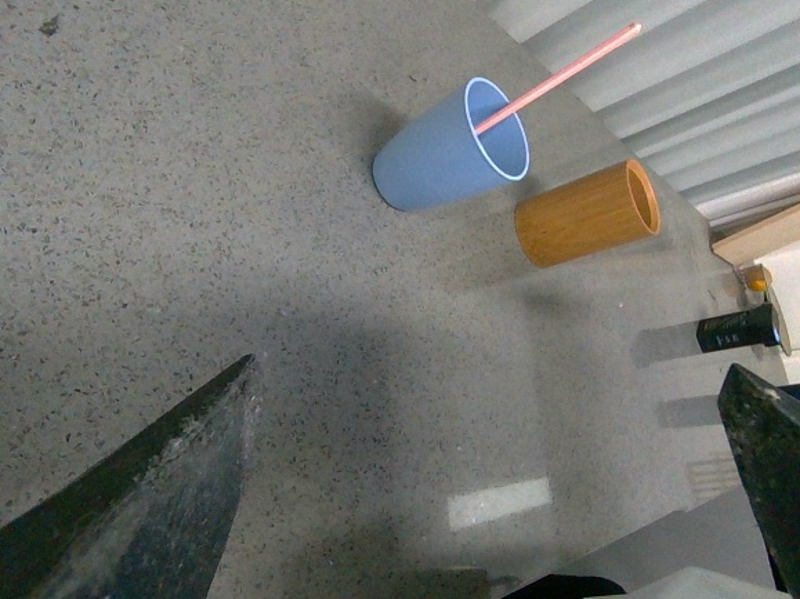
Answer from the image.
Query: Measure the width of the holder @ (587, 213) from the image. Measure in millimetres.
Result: about 76mm
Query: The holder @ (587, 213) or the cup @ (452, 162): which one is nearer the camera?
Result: the cup
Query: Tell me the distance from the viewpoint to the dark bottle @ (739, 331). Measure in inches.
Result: about 37.2in
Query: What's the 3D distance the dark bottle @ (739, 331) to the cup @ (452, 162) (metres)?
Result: about 0.799m
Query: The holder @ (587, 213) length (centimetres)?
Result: about 14.9cm
